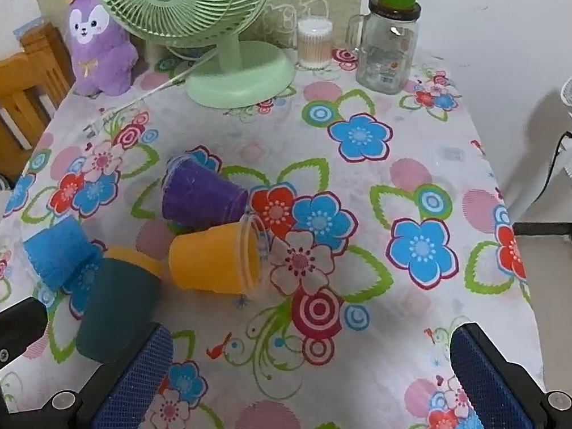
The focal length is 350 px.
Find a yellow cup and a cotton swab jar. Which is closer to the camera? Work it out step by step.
Yellow cup: at (227, 259), depth ≈ 29.1 cm
Cotton swab jar: at (314, 30), depth ≈ 47.7 cm
Compare the depths: 29.1 < 47.7
Closer: yellow cup
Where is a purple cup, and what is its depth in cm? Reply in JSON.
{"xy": [198, 200], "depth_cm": 33.1}
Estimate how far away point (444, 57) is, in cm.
59.0
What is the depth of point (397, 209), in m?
0.39
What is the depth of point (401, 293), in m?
0.34
